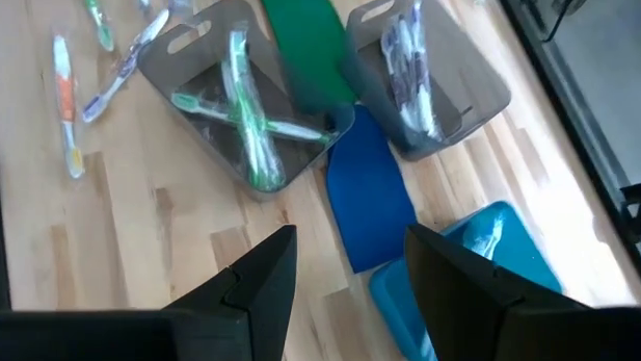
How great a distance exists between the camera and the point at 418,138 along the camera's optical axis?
1.279ft

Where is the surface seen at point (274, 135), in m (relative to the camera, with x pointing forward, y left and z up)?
(0.394, 0.053, 0.052)

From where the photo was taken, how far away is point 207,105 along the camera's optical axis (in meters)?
0.388

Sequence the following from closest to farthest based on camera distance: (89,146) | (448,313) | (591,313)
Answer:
1. (591,313)
2. (448,313)
3. (89,146)

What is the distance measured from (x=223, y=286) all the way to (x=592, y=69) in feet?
7.989

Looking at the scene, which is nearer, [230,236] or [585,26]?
[230,236]

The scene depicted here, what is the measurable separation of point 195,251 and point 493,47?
1.753 ft

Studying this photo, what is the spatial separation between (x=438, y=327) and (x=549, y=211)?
487mm

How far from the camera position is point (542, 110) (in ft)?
1.706

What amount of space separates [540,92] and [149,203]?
586mm

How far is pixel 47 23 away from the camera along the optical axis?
39.6 centimetres

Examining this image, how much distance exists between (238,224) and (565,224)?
0.448m

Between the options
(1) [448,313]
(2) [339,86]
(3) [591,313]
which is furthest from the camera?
(2) [339,86]

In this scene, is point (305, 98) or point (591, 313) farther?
point (305, 98)

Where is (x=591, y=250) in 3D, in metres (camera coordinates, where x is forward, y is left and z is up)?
(0.467, -0.381, -0.098)

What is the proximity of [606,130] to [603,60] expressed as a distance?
1.497 feet

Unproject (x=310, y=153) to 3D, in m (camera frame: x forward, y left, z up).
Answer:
(0.413, 0.013, 0.033)

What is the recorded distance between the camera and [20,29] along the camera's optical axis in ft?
1.272

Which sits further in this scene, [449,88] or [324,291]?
[449,88]

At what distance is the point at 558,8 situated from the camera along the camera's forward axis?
1.714m

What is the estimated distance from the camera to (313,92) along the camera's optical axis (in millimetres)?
397

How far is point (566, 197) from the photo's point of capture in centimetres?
48.4

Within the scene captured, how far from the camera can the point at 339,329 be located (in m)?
0.370
